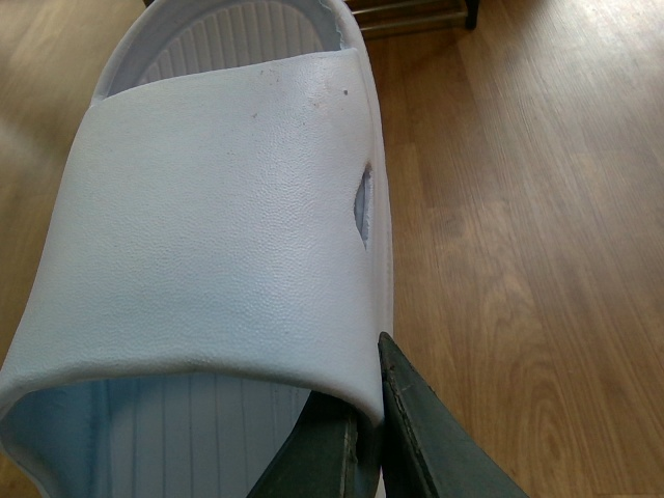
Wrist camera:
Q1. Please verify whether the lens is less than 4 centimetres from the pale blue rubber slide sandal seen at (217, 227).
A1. no

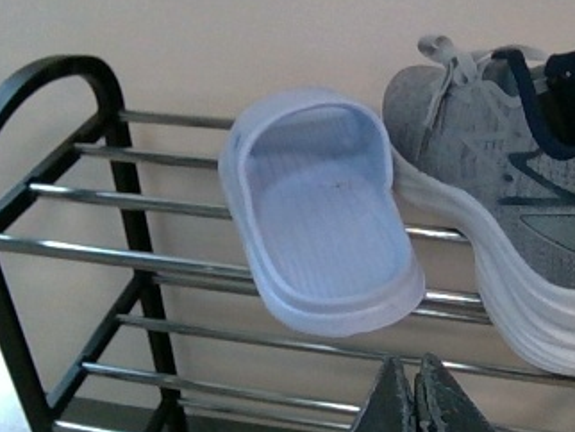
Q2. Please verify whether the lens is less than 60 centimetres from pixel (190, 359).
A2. no

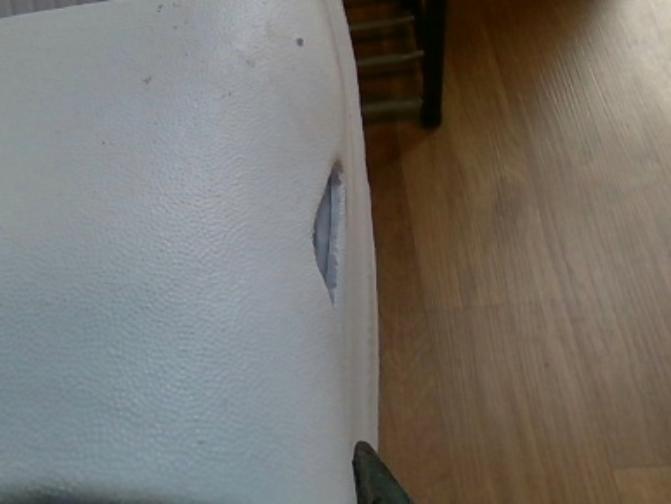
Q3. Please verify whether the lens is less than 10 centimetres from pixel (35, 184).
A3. yes

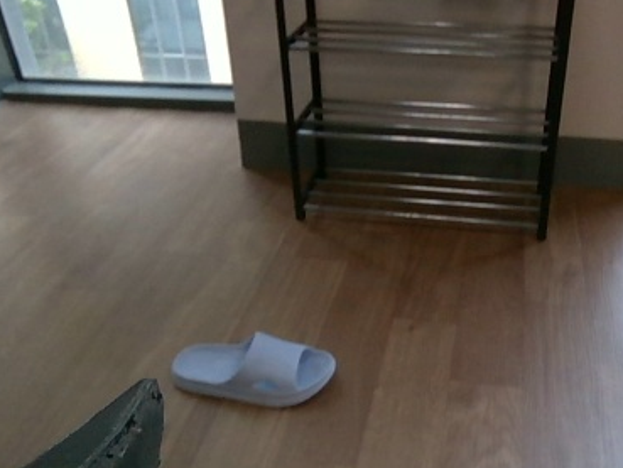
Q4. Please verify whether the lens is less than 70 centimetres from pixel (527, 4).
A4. no

